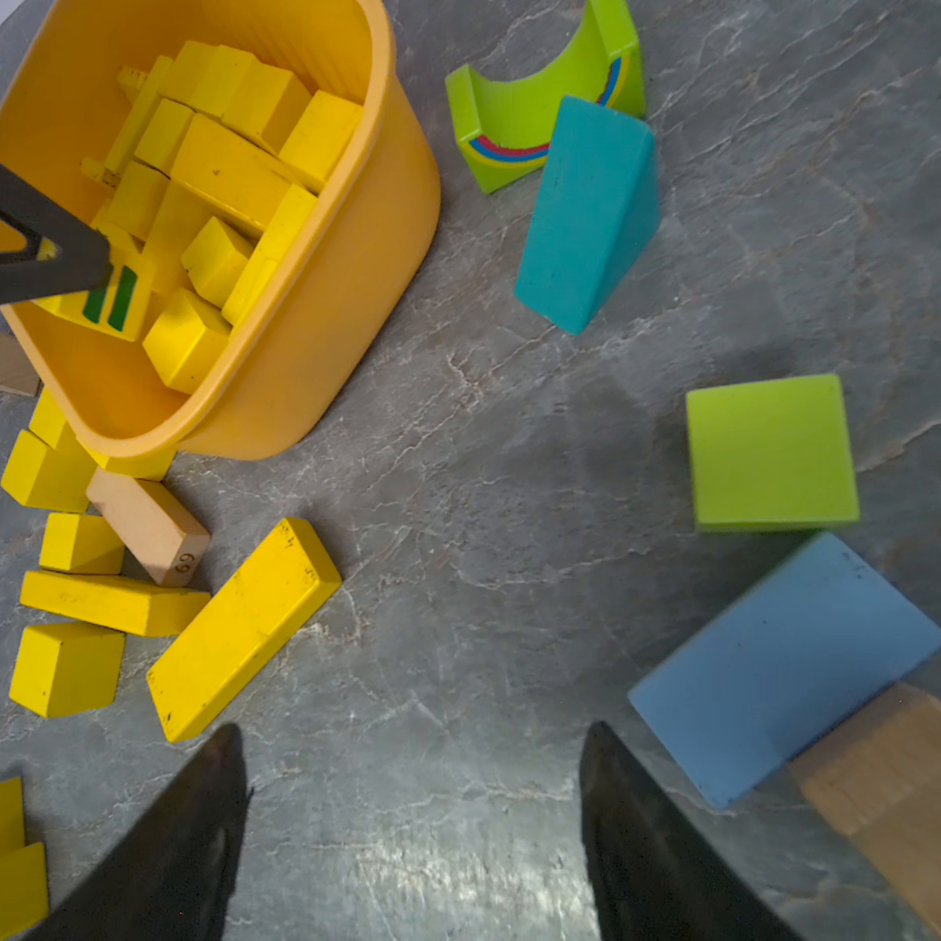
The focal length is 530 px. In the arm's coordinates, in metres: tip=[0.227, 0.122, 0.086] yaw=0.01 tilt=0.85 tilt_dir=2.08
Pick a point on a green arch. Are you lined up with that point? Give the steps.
Green arch: pixel (538, 107)
Where the gripper would land if lowered straight down: (527, 698)
Gap right in the picture ~ 0.018 m
Gap up in the picture ~ 0.180 m
Picture right, in the arm's axes = (cos(yaw), sin(yaw)) = (cos(0.01), sin(0.01)) = (1.000, 0.010)
Picture up, in the arm's axes = (-sin(yaw), cos(yaw)) = (-0.010, 1.000)
Move = gap right * picture right + gap up * picture up = 0.018 * (1.000, 0.010) + 0.180 * (-0.010, 1.000) = (0.016, 0.180) m
New position = tip + move = (0.227, 0.122) + (0.016, 0.180) = (0.243, 0.302) m
Distance to move = sqrt(0.016**2 + 0.180**2) = 0.181 m
Lined up (within 0.02 m)? 0.181 >= 0.02, so no
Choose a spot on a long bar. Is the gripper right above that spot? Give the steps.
Long bar: pixel (240, 629)
Where the gripper would land if lowered straight down: (527, 698)
Gap right in the picture ~ -0.104 m
Gap up in the picture ~ 0.016 m
Picture right, in the arm's axes = (cos(yaw), sin(yaw)) = (cos(0.01), sin(0.01)) = (1.000, 0.010)
Picture up, in the arm's axes = (-sin(yaw), cos(yaw)) = (-0.010, 1.000)
Move = gap right * picture right + gap up * picture up = -0.104 * (1.000, 0.010) + 0.016 * (-0.010, 1.000) = (-0.104, 0.015) m
New position = tip + move = (0.227, 0.122) + (-0.104, 0.015) = (0.123, 0.137) m
Distance to move = sqrt((-0.104)**2 + 0.015**2) = 0.105 m
Lined up (within 0.02 m)? 0.105 >= 0.02, so no
